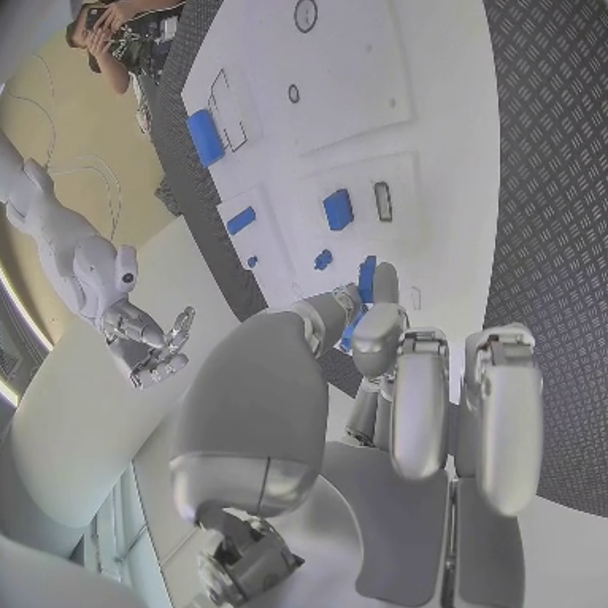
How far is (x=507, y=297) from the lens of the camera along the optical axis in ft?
0.358

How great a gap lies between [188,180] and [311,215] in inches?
14.74

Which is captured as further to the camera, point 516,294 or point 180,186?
point 180,186

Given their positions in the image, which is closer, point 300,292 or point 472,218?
point 472,218

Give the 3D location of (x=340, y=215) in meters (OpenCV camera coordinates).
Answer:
(0.027, -0.055, 0.158)

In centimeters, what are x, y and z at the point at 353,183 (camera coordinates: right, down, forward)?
(3.5, -7.4, 15.2)

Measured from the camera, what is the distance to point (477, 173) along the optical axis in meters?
0.088

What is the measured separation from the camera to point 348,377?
38.4 cm

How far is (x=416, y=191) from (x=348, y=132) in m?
0.056

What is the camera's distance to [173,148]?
39.6 cm

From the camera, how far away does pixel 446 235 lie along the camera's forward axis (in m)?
0.121

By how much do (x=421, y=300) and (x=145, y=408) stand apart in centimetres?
161.2

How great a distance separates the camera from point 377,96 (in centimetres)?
10.3

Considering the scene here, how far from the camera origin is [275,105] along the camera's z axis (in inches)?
6.50

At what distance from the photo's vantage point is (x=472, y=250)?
0.366 ft

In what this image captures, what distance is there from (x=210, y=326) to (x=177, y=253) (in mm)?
482

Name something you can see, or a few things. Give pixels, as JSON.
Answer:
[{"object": "peg", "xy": [369, 278]}]

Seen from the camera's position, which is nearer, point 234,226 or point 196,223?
point 234,226
